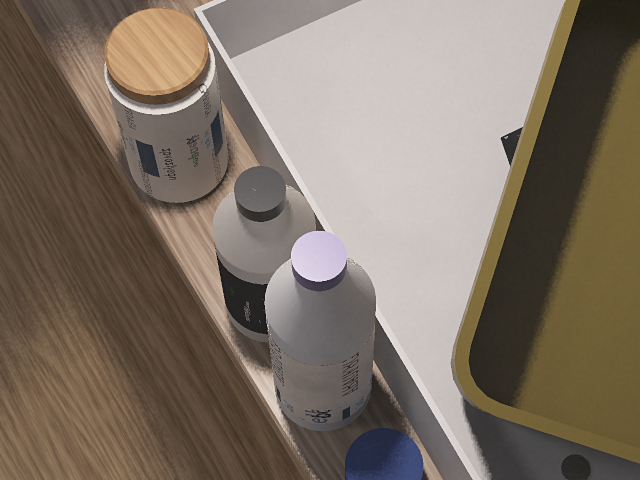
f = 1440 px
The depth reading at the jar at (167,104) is 35 inches.
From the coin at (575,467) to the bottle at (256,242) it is 10 inches.
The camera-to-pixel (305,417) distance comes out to 36 inches.
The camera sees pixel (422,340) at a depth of 38 inches.
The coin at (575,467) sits 36 inches from the camera.
